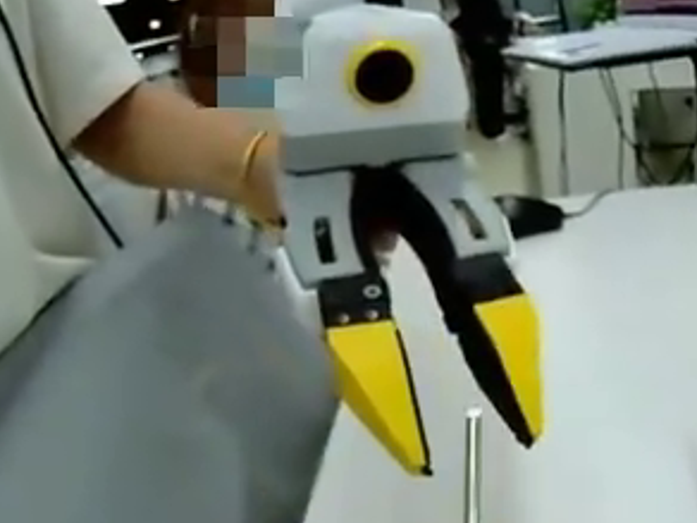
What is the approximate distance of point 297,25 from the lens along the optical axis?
0.194 m

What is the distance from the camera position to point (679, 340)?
0.955 ft

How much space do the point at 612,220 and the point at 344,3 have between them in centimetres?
39.2

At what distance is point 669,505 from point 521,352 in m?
0.144

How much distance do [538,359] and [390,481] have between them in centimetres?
16.1

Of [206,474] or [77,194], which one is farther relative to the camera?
[77,194]

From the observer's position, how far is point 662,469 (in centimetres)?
21.0

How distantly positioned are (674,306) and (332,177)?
284mm

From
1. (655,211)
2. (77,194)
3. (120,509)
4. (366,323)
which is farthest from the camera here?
(655,211)

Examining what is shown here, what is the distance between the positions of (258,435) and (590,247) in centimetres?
34.0

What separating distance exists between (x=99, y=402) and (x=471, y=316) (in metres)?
0.206

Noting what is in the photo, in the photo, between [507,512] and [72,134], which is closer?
[507,512]

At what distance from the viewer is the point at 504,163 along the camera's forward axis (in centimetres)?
318.0

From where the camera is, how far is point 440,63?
183 millimetres

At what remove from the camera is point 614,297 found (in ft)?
1.176

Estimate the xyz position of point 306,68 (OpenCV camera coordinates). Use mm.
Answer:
(-18, -73, 183)

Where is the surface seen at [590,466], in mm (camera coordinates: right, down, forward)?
(127, 109, 231)

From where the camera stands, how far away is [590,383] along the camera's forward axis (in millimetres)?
287

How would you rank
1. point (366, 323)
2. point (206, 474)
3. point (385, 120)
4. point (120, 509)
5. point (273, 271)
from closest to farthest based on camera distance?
point (366, 323) < point (385, 120) < point (120, 509) < point (206, 474) < point (273, 271)

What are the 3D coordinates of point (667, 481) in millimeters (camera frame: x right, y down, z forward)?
(159, 112, 203)

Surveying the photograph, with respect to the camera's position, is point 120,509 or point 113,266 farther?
point 113,266

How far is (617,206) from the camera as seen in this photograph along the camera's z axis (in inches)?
19.82

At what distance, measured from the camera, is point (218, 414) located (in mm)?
295
